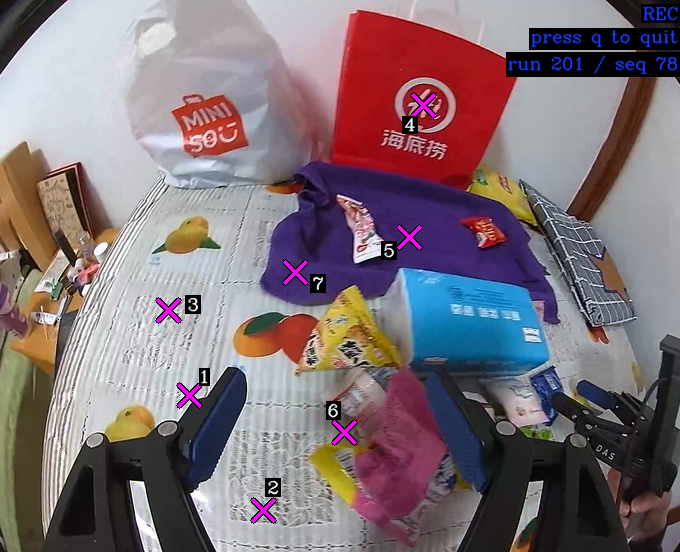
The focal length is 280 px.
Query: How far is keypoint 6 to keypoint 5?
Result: approx. 25.2 centimeters
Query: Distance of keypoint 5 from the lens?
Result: approx. 35.6 centimeters
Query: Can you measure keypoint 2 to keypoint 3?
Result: approx. 20.1 centimeters
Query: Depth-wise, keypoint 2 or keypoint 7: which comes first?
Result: keypoint 2
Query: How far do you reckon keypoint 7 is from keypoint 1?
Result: approx. 14.4 centimeters
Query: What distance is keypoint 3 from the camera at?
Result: approx. 23.7 centimeters
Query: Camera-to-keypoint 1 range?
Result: approx. 19.0 centimeters
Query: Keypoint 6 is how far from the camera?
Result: approx. 19.4 centimeters
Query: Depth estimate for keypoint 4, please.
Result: approx. 31.8 centimeters
